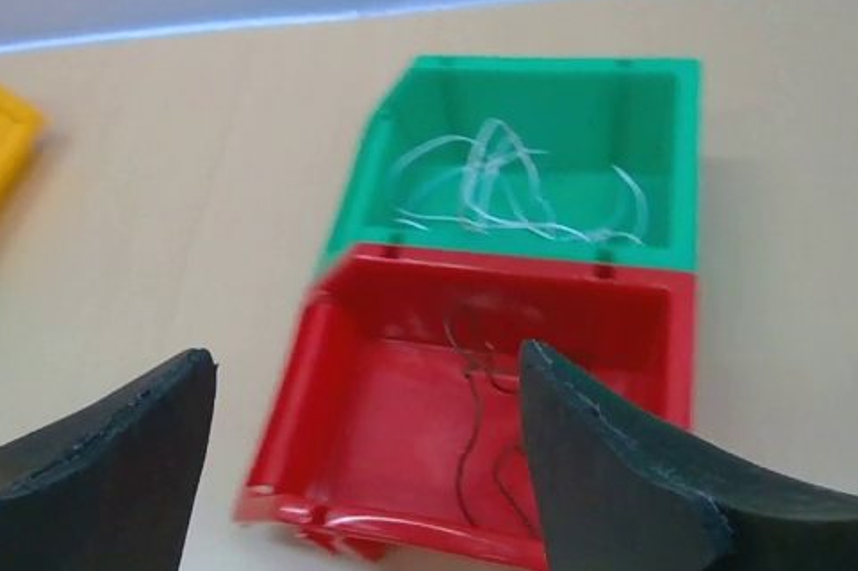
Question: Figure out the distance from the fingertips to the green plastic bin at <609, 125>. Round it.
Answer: 27 centimetres

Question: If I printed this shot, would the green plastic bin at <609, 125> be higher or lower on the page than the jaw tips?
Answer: higher

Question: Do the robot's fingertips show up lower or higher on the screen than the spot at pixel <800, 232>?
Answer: lower

